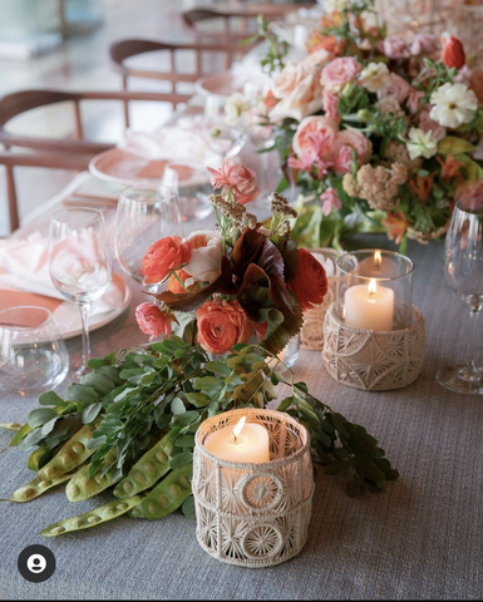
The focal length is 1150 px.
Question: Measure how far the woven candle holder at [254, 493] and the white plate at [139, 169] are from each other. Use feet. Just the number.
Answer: 3.8

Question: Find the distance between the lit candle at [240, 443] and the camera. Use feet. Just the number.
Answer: 3.7

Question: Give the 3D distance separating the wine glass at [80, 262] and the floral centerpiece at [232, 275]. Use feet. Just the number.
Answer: 0.9

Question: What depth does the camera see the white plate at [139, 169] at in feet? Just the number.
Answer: 7.0

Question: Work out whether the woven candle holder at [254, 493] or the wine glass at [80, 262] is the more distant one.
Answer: wine glass

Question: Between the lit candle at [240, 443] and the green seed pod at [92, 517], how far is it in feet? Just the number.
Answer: 0.6

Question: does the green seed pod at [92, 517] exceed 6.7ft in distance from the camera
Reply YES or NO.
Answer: NO

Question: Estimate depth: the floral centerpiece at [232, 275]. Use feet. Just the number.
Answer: 3.9

